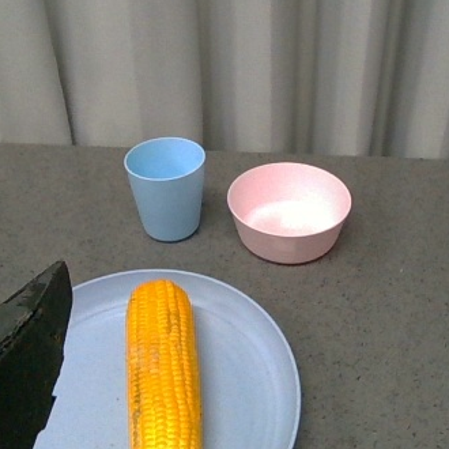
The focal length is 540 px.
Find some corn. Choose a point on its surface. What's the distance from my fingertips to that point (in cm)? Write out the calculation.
Where the fingertips would meet: pixel (279, 275), depth ≈ 10.0 cm
Corn: pixel (159, 324), depth ≈ 37.6 cm
Ahead = object depth - fingertip depth = 37.6 - 10.0 = 27.6 cm
Right of the fingertips ≈ -6.2 cm
Down from the fingertips ≈ 9.6 cm
Total distance = √(ahead² + right² + down²) = √(27.6² + (-6.2)² + 9.6²) = 29.9 cm
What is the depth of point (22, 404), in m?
0.081
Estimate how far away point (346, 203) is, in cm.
51.8
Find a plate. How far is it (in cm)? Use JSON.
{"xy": [251, 381], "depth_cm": 38.8}
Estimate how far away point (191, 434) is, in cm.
31.9
